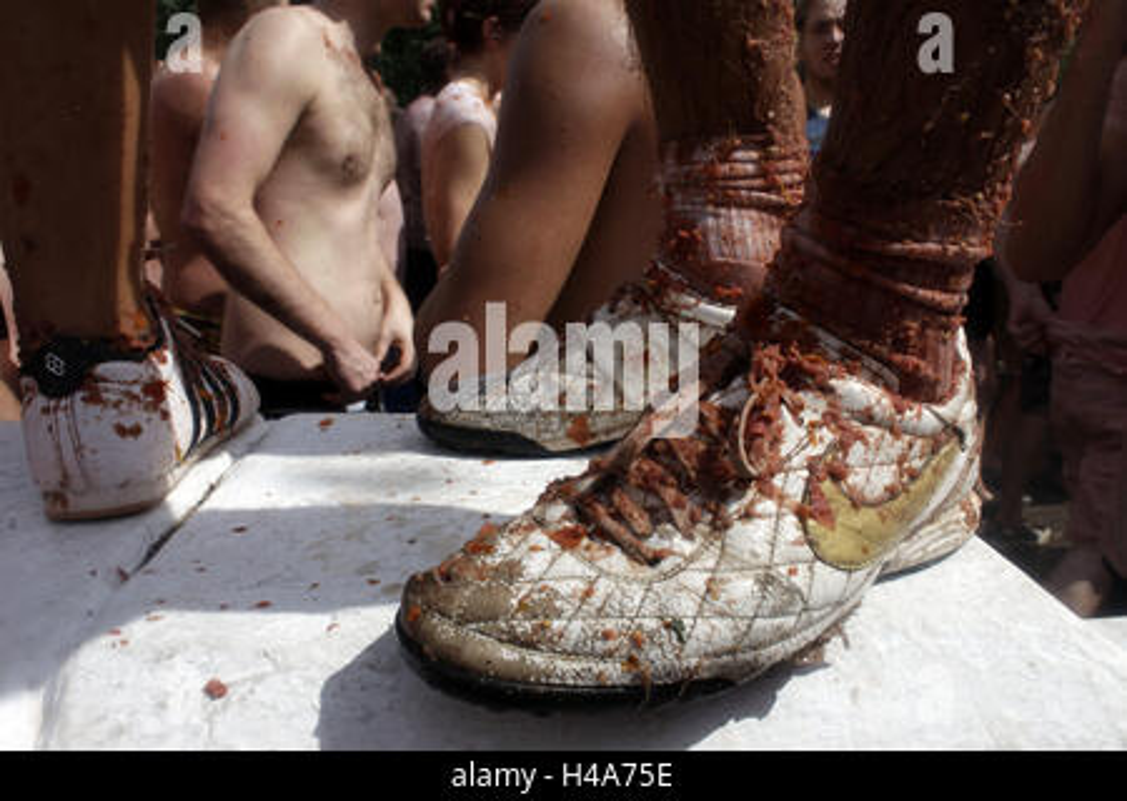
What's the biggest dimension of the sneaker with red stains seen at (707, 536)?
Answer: Around 9.9 inches.
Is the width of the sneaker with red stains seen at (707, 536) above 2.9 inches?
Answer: Yes.
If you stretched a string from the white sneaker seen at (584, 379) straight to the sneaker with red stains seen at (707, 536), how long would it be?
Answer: Around 9.4 inches.
